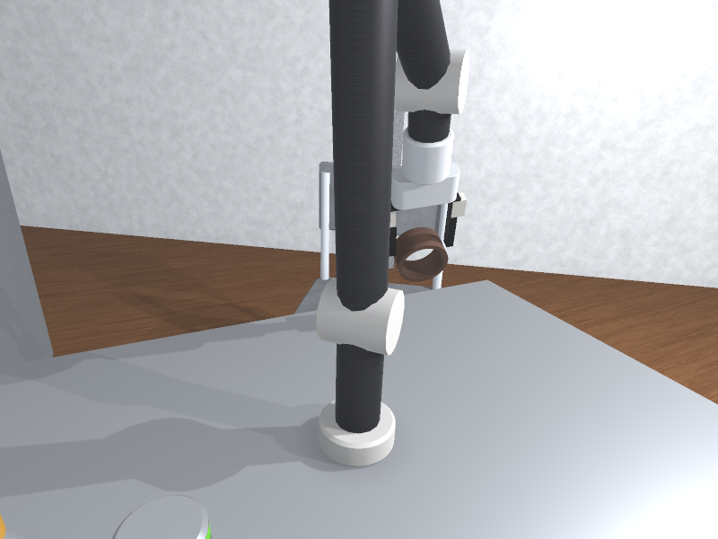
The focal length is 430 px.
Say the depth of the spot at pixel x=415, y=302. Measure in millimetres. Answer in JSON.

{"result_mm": 956}

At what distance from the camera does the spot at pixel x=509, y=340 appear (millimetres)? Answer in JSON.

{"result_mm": 815}

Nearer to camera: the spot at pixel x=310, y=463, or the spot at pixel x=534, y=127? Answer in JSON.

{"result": "spot at pixel x=310, y=463"}

